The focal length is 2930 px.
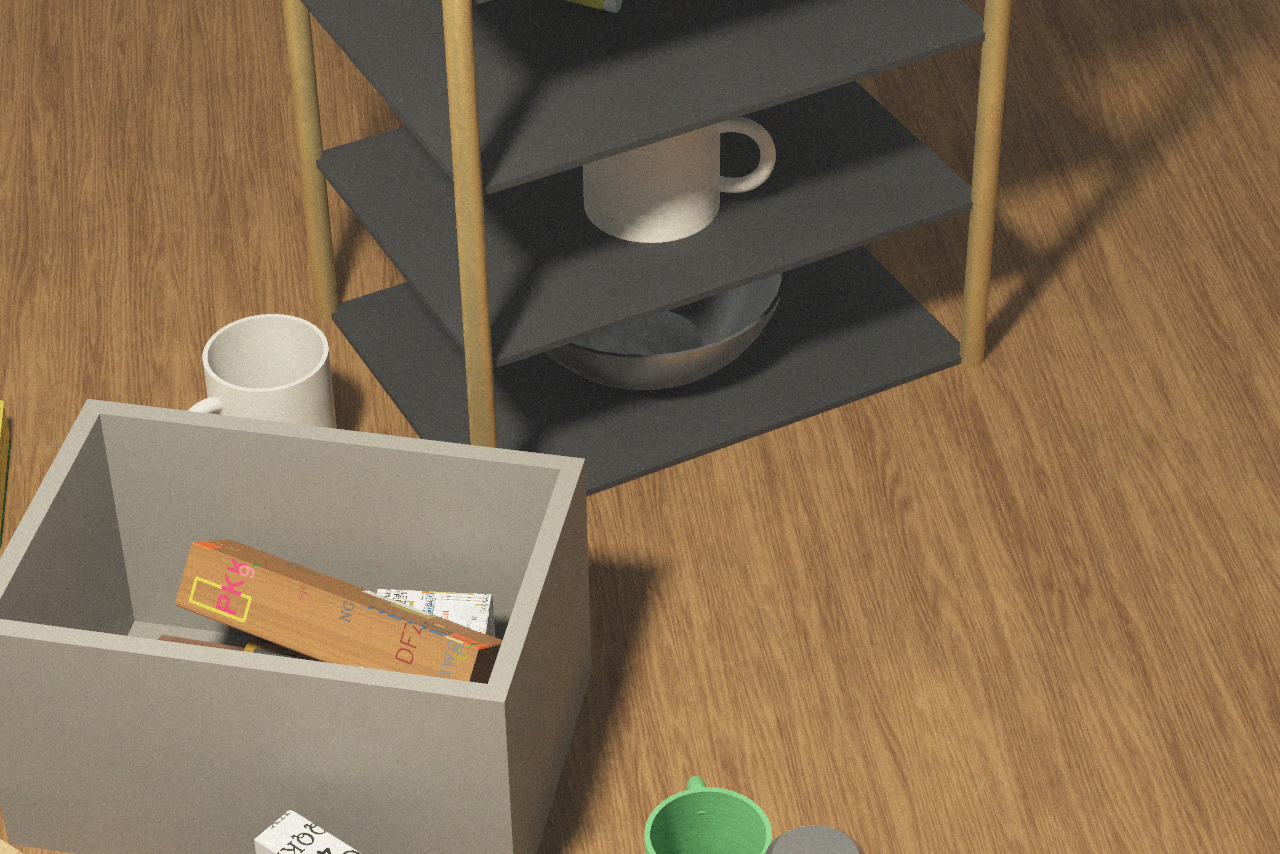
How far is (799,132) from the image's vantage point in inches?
78.59

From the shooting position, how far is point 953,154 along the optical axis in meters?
2.212

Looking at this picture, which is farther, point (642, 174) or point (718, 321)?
point (718, 321)

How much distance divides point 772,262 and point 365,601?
37.4cm

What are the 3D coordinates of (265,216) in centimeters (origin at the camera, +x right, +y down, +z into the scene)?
(-27.6, -15.5, 216.1)

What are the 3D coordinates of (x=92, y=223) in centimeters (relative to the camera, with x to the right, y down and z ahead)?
(-40.3, -15.0, 215.7)

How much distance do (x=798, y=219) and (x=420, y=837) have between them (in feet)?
1.719

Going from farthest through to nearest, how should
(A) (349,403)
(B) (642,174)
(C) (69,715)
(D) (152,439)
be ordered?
(A) (349,403) → (B) (642,174) → (D) (152,439) → (C) (69,715)

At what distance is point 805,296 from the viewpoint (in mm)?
2069

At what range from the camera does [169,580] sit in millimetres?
1796

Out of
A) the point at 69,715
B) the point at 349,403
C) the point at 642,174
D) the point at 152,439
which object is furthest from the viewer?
the point at 349,403

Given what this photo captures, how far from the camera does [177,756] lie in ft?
5.280

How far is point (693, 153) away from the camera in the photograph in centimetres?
186.7

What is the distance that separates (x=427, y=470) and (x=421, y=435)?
0.264 meters

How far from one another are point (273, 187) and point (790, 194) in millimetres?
449

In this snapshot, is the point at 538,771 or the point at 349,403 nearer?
the point at 538,771

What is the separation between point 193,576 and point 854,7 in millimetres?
557

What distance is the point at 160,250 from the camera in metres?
2.130

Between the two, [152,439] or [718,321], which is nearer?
[152,439]

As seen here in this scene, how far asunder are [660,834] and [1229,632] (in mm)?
432

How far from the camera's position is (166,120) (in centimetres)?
226.1

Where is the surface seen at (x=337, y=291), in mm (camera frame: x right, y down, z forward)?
(-215, -97, 2089)

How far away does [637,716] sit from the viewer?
1.760m
